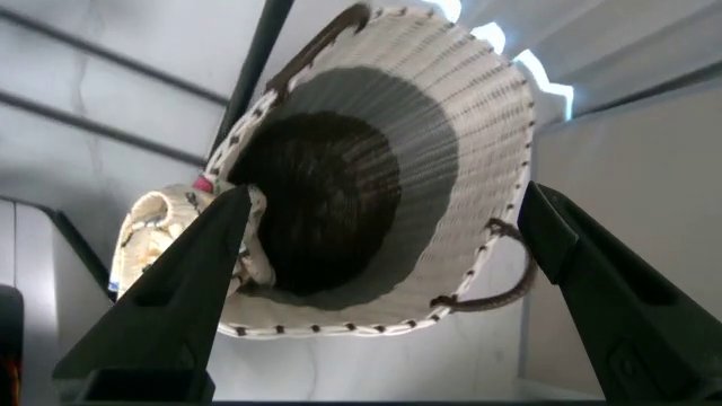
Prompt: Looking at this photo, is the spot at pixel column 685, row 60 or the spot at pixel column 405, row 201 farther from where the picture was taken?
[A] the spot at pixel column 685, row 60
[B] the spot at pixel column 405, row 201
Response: A

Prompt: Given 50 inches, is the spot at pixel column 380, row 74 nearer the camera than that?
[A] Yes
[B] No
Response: A

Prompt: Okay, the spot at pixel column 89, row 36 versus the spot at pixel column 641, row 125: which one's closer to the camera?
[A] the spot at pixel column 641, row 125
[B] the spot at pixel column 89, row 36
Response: B

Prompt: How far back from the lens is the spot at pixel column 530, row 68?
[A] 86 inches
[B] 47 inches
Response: B

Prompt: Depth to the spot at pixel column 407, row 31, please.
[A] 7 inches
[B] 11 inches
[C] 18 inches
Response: C

